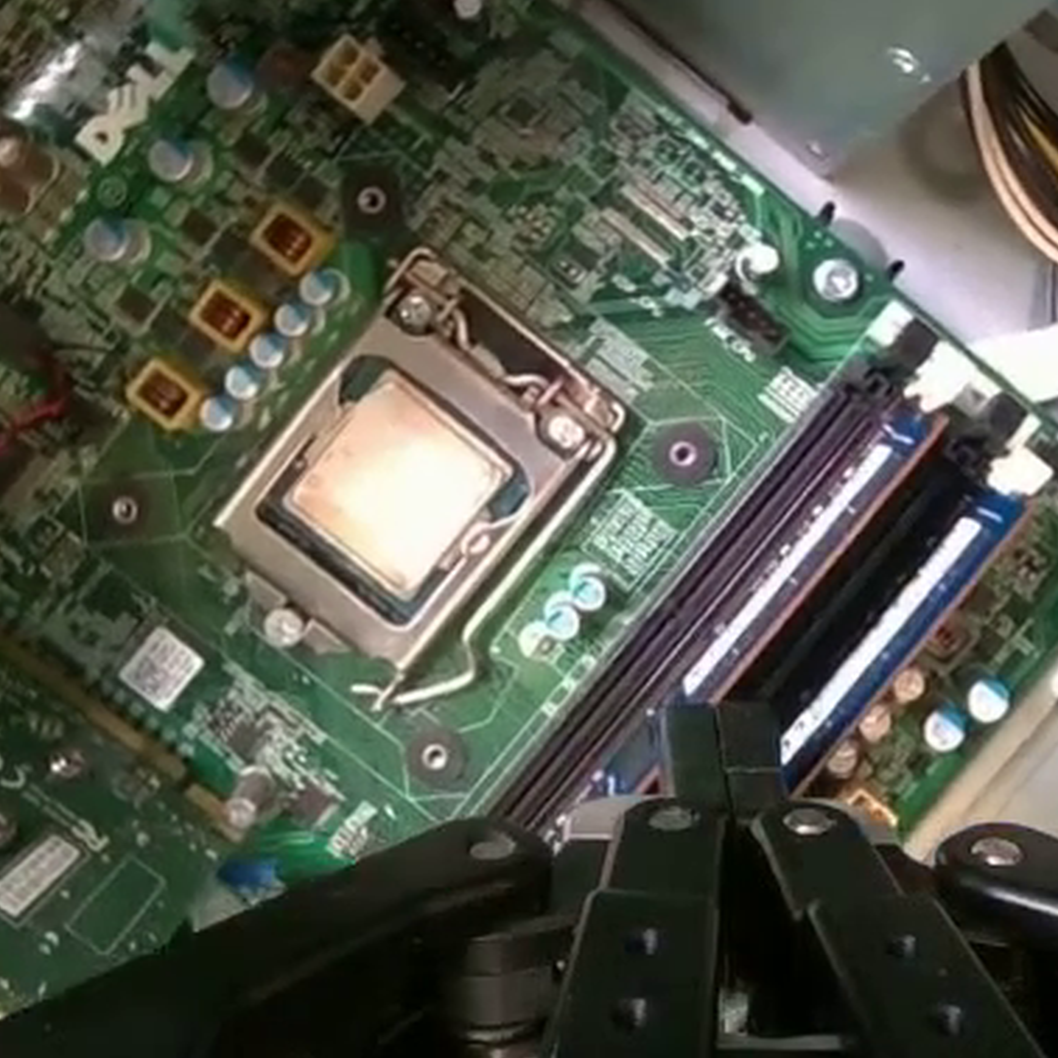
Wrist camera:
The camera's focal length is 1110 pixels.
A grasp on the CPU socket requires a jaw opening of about 0.051 metres.
